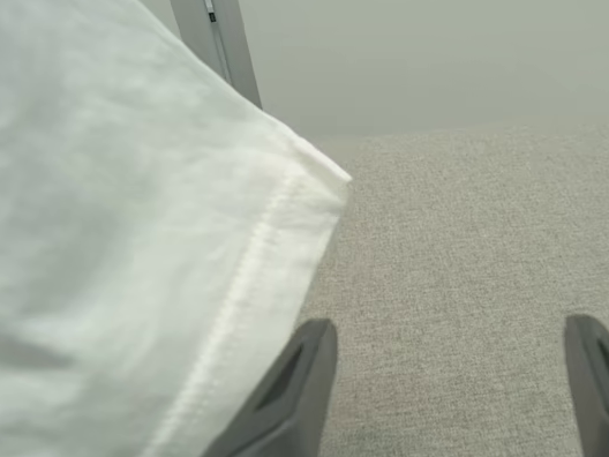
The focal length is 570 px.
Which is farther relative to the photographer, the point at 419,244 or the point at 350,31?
the point at 350,31

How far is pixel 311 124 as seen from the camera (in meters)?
0.80

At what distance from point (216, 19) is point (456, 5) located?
0.29 m

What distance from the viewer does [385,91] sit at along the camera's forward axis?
766 millimetres

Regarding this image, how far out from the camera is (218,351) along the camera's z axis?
132 millimetres

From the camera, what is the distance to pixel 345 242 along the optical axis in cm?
31.3

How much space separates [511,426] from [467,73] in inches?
24.80

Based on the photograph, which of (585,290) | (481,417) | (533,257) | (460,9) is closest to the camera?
(481,417)

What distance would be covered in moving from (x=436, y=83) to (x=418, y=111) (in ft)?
0.14

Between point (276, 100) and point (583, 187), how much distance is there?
515 mm

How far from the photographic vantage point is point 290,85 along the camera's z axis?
775 mm

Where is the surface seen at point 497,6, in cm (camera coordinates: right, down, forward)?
(23.7, -27.6, 69.9)

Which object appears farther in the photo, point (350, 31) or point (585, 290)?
point (350, 31)

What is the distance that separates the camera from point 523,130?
0.44 m

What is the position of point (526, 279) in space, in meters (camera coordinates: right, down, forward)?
(0.106, 0.024, 0.261)

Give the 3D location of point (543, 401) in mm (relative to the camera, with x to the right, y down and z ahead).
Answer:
(90, 65, 199)

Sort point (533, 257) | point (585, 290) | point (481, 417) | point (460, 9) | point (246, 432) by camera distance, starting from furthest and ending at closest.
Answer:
point (460, 9)
point (533, 257)
point (585, 290)
point (481, 417)
point (246, 432)

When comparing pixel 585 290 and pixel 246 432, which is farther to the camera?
pixel 585 290

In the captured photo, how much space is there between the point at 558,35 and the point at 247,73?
15.75 inches

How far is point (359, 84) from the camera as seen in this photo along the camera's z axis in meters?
0.77

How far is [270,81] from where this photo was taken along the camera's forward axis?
77.5 centimetres

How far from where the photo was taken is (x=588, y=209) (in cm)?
31.0

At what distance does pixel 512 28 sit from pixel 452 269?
0.54 metres
